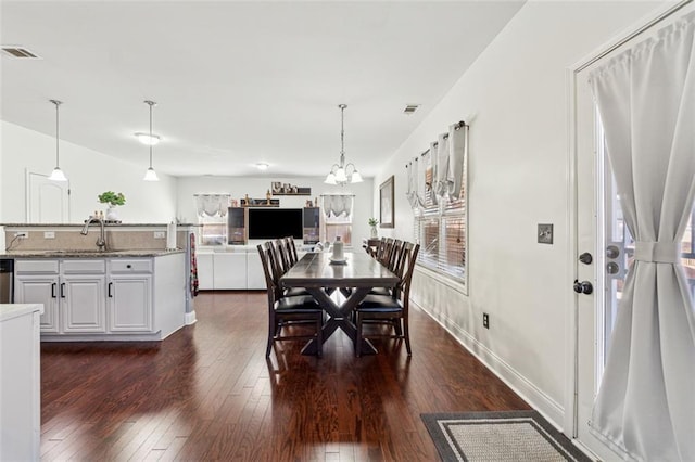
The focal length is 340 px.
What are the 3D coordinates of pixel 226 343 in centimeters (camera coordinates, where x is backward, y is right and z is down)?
(-340, -120, 112)

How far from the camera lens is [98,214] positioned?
4.21 meters

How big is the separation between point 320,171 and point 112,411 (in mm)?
6322

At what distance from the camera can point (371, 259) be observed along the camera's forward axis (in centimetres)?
398

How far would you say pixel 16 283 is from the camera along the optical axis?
3.37m

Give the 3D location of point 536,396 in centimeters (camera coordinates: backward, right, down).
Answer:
(-210, 116, 102)

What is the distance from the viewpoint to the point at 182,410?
2.13 metres

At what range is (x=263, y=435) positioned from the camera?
1855 mm

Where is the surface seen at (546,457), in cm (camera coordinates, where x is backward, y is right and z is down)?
(-168, 98, 111)

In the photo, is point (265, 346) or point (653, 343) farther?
point (265, 346)

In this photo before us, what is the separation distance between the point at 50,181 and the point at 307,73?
14.0 feet

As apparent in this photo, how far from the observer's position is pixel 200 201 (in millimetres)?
8422

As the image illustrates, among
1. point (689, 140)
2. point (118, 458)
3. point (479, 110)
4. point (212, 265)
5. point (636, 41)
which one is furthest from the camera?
point (212, 265)

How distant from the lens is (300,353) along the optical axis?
3.08 metres

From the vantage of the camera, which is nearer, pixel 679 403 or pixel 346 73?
pixel 679 403

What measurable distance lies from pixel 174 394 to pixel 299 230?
20.3 feet

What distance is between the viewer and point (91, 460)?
1689 millimetres

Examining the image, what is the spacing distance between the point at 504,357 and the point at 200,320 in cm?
351

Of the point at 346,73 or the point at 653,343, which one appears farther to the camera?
the point at 346,73

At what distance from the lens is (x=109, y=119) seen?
424 cm

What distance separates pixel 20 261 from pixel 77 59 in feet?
6.78

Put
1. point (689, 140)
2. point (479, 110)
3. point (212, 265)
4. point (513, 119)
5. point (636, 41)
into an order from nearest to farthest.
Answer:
point (689, 140) < point (636, 41) < point (513, 119) < point (479, 110) < point (212, 265)

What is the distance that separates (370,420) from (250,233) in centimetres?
689
